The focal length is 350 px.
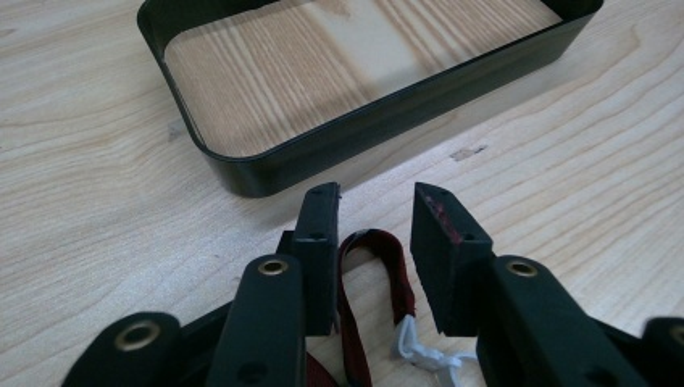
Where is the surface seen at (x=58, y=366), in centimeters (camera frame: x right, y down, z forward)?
(-9.2, 5.6, 11.3)

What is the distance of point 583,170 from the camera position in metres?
0.156

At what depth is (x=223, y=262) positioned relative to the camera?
0.428 ft

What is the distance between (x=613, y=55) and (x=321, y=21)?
0.160 metres

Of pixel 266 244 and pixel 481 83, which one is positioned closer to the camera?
pixel 266 244

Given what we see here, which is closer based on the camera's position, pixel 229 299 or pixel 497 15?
pixel 229 299

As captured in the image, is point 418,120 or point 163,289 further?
point 418,120

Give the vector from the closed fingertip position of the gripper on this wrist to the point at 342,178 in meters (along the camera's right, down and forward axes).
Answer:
(-0.009, -0.014, 0.035)

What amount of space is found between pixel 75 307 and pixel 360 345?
0.100 metres

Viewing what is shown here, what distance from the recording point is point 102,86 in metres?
0.163

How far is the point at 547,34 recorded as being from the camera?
15.5 cm

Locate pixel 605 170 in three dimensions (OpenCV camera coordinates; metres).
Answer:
(0.119, -0.011, 0.157)

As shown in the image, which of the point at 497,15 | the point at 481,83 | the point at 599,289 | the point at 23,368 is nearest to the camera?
the point at 23,368

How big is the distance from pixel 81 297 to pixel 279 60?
0.124 metres

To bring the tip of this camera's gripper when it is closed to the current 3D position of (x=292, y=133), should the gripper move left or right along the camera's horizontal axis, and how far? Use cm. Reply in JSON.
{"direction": "left", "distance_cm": 3.0}

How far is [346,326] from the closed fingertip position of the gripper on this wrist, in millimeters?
39

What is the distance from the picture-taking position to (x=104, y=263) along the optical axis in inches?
5.03

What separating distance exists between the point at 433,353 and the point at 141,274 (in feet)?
0.349

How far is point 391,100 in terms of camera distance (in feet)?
0.430

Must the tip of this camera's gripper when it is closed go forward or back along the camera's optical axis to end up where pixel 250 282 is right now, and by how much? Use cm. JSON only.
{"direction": "back", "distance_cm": 4.8}

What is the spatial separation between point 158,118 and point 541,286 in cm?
15.9

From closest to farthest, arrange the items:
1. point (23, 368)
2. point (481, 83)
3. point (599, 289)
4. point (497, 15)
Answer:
point (23, 368) → point (599, 289) → point (481, 83) → point (497, 15)

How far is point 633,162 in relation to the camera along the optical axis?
6.28 inches

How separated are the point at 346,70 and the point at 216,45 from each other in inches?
2.45

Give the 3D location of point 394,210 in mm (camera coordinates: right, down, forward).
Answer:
(21, 7, 143)

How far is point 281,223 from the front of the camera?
138mm

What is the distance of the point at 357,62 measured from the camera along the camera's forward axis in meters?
0.166
